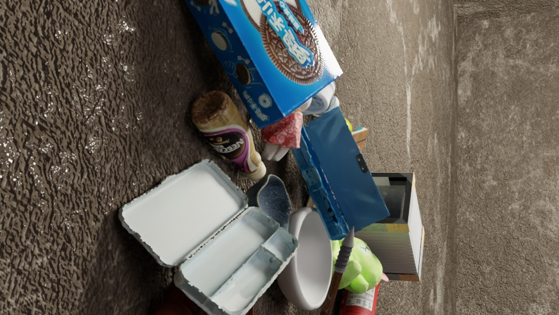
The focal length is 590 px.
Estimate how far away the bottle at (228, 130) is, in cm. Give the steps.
Opposite edges: (201, 95), (258, 180)
Actual size ≈ 14.8 cm
Apparent size = √((258 − 201)² + (180 − 95)²) = 102 px
Depth = focal length × actual size / apparent size = 590 × 14.8 / 102 = 85.6 cm
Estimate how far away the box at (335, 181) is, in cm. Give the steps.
Opposite edges: (312, 119), (362, 228)
Actual size ≈ 21.4 cm
Apparent size = √((362 − 312)² + (228 − 119)²) = 120 px
Depth = focal length × actual size / apparent size = 590 × 21.4 / 120 = 105.2 cm
